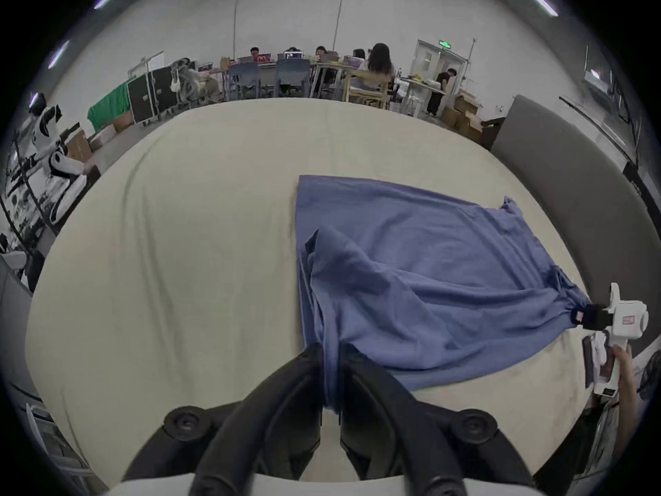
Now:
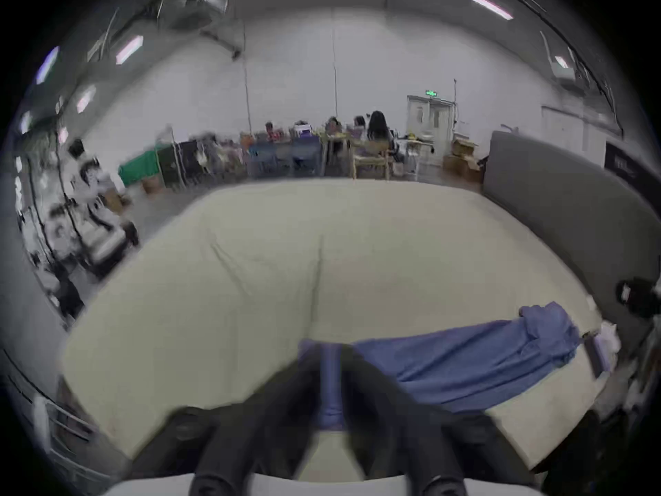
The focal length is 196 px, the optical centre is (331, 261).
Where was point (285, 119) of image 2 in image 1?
[274, 47]
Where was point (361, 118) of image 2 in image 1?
[361, 51]
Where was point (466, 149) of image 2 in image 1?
[470, 107]
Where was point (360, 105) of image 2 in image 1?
[362, 40]
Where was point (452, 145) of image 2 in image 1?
[455, 100]
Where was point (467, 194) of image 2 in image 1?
[476, 146]
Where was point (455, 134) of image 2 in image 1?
[461, 90]
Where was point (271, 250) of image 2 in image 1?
[234, 172]
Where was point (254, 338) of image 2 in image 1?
[194, 324]
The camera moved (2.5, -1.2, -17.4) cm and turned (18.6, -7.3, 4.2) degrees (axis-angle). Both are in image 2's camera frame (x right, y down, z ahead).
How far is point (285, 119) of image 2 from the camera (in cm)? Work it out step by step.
Match in image 1: (274, 47)
Lens distortion: too large to triangulate
Estimated depth ~ 465.0 cm
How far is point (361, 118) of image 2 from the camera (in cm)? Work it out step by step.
Match in image 1: (361, 51)
Lens distortion: too large to triangulate
Estimated depth ~ 386.9 cm
